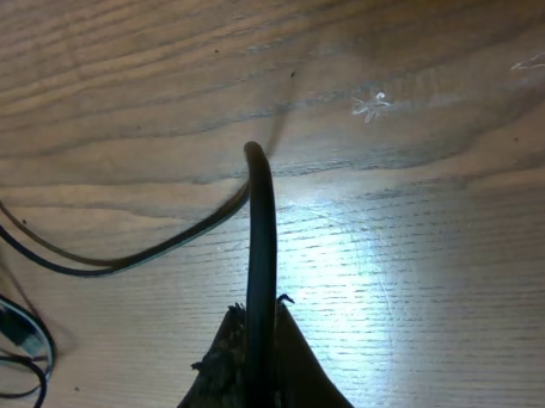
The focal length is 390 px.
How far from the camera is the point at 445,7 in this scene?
143 mm

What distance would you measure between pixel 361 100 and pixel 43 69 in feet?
0.521

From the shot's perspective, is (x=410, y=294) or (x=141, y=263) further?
(x=141, y=263)

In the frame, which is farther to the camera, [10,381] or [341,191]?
[10,381]

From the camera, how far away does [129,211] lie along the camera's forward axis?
0.214m

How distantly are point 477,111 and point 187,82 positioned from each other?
0.123 metres

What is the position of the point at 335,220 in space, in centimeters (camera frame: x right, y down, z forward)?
(3.0, 0.8, 18.9)

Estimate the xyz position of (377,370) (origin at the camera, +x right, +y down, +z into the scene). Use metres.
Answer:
(0.058, 0.093, 0.221)

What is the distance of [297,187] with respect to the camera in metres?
0.186

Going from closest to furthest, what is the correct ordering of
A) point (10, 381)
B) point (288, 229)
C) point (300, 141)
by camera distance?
point (300, 141)
point (288, 229)
point (10, 381)

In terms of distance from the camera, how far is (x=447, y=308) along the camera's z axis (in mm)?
195

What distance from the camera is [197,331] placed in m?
0.241

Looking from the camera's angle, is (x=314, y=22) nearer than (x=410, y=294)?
Yes

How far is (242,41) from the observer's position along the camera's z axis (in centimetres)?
16.3

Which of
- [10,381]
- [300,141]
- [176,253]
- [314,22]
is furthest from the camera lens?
[10,381]

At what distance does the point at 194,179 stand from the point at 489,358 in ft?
0.570

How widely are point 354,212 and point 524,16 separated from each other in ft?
0.319

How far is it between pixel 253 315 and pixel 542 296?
163mm

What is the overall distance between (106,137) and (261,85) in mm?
88

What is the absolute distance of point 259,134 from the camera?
0.587ft

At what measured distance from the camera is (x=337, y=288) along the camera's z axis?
20.5 centimetres

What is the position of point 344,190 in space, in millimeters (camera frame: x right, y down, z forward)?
(33, -6, 181)

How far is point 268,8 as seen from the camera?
0.156 m
